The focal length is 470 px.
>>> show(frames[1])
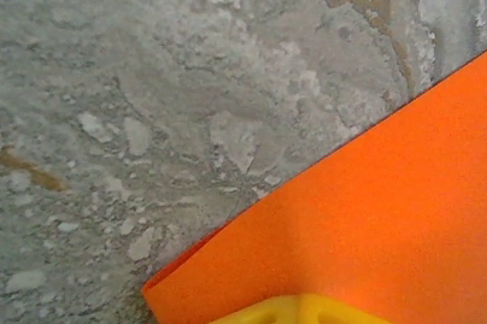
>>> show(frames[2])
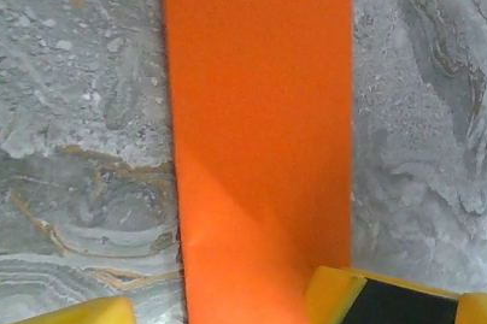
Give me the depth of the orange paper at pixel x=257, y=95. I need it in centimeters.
19.6
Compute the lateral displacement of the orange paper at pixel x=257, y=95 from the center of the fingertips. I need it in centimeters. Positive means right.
-1.5
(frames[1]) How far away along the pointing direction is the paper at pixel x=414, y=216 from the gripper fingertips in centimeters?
1.9
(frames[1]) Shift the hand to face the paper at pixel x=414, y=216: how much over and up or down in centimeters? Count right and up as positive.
[+2.7, +1.2]
